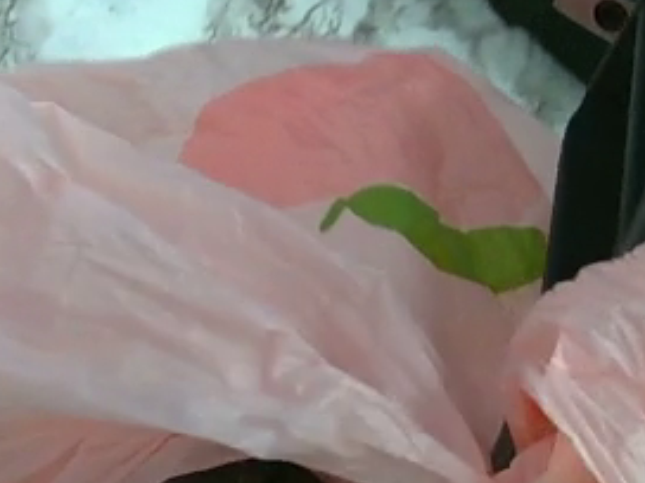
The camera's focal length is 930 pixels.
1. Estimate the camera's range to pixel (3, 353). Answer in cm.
11.6 centimeters
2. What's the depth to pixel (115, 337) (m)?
0.116 meters
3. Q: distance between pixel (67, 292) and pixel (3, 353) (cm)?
1.1 centimeters
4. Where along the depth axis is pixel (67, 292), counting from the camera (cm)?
11.8 centimeters
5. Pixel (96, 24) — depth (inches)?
14.3 inches
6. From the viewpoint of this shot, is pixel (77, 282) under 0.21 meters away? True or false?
true
